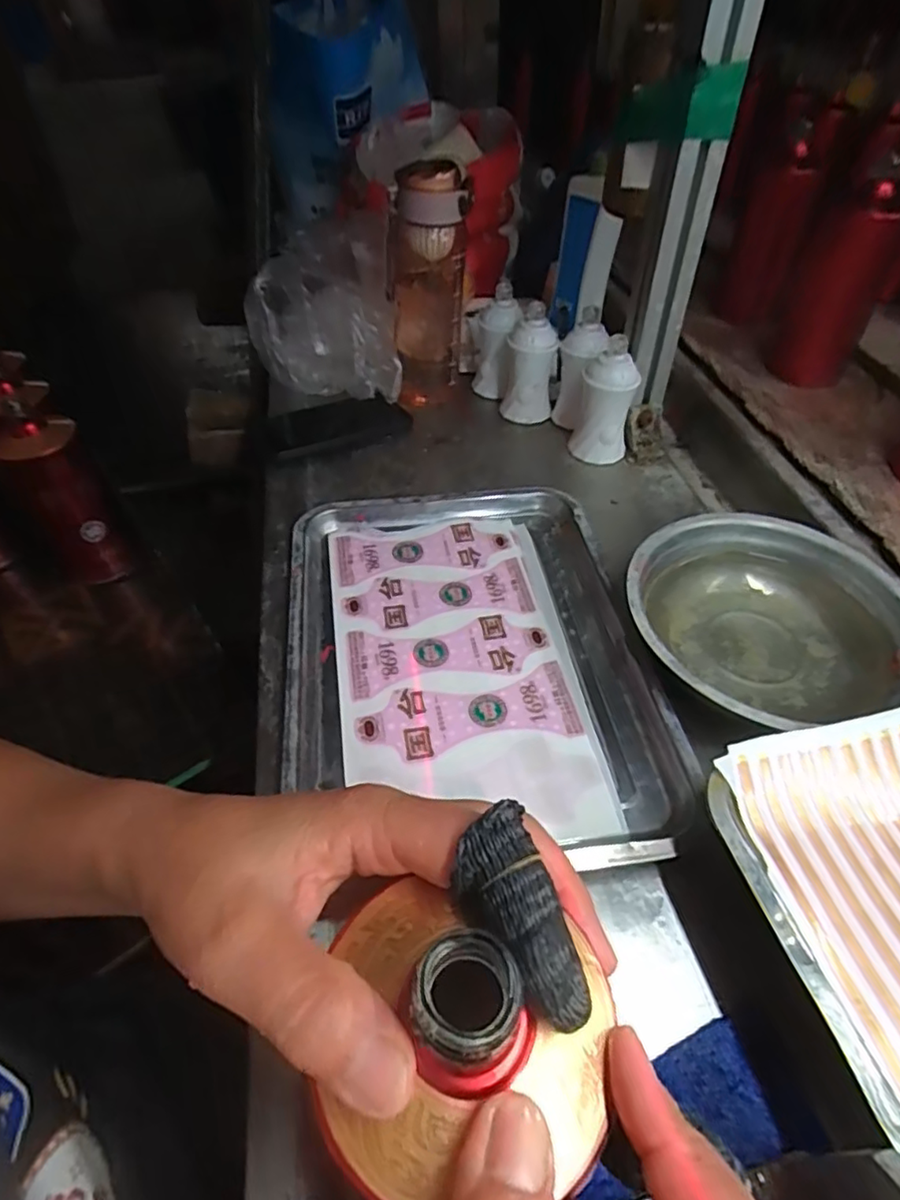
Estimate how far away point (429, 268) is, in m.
0.632
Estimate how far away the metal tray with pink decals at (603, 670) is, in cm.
46.2
